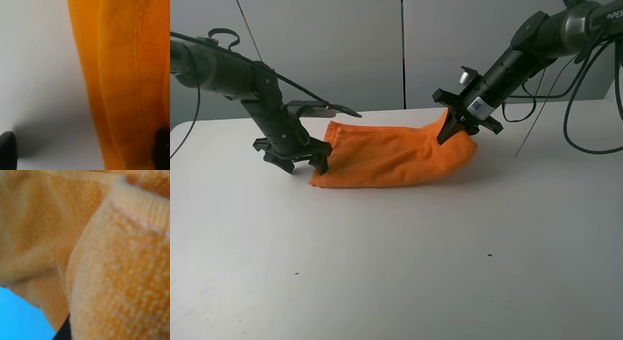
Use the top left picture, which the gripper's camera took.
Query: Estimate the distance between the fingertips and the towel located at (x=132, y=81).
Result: ~0.043 metres.
